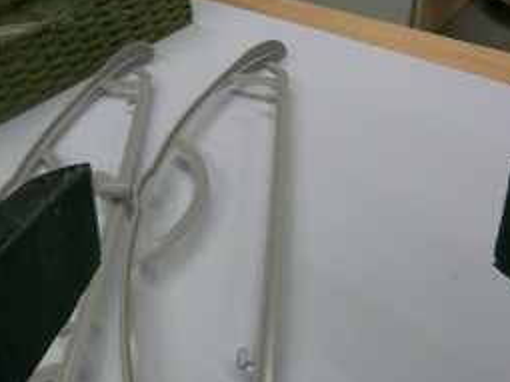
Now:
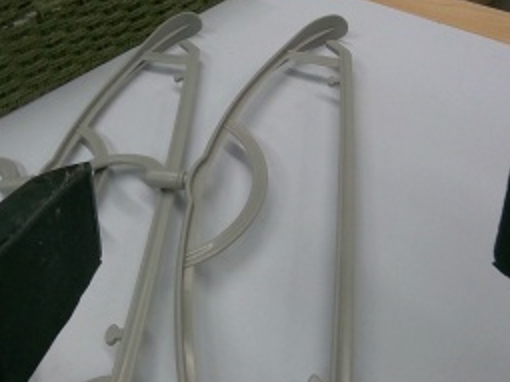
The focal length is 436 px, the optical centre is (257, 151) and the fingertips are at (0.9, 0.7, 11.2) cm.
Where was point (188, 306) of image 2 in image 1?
[133, 298]
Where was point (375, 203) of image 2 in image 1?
[305, 202]
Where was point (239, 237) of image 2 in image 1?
[180, 237]
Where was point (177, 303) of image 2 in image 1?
[123, 296]
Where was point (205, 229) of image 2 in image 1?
[151, 231]
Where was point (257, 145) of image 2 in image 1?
[200, 157]
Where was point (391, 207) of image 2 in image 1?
[319, 205]
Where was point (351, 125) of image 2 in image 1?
[286, 135]
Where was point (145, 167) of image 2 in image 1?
[98, 180]
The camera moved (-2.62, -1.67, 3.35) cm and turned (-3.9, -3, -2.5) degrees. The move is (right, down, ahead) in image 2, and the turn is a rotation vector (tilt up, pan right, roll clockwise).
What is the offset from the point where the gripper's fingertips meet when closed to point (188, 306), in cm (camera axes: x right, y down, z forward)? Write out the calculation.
In image 1: (133, 298)
Lens distortion: small
Without the rotation = (133, 298) rotated by (3.9, 3, 2.5) degrees = (154, 259)
Parallax in y = 259 − 306 = -47 px
Pixels from centre = 259 − 151 = 108 px
Depth = (focal length × move down − pixels from centre × move ahead) / parallax = (436 × (-1.67) − 108 × 3.35) / (-47) = (-728.12 − 361.8) / (-47) = -1089.92 / (-47) = 23.2 cm
Right of the camera = (x − centre x) × depth / focal length = (188 − 257) × 23.2 / 436 = -3.7 cm
Down from the camera = (y − centre y) × depth / focal length = (306 − 151) × 23.2 / 436 = 8.2 cm
From the fingertips = (right, down, depth) − fingertips = (-3.7, 8.2, 23.2) − (0.9, 0.7, 11.2) = (-4.6, 7.5, 12.0) cm
Between the fingers? no
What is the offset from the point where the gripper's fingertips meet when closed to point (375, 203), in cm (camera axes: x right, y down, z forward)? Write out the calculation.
In image 1: (305, 202)
Lens distortion: small
Without the rotation = (305, 202) rotated by (3.9, 3, 2.5) degrees = (326, 175)
Parallax in x = 326 − 375 = -49 px
Pixels from centre = 326 − 257 = 69 px
Depth = (focal length × move right − pixels from centre × move ahead) / parallax = (436 × (-2.62) − 69 × 3.35) / (-49) = (-1142.32 − 231.15) / (-49) = -1373.47 / (-49) = 28.0 cm
Right of the camera = (x − centre x) × depth / focal length = (375 − 257) × 28.0 / 436 = 7.6 cm
Down from the camera = (y − centre y) × depth / focal length = (203 − 151) × 28.0 / 436 = 3.3 cm
From the fingertips = (right, down, depth) − fingertips = (7.6, 3.3, 28.0) − (0.9, 0.7, 11.2) = (6.7, 2.6, 16.8) cm
Between the fingers? no
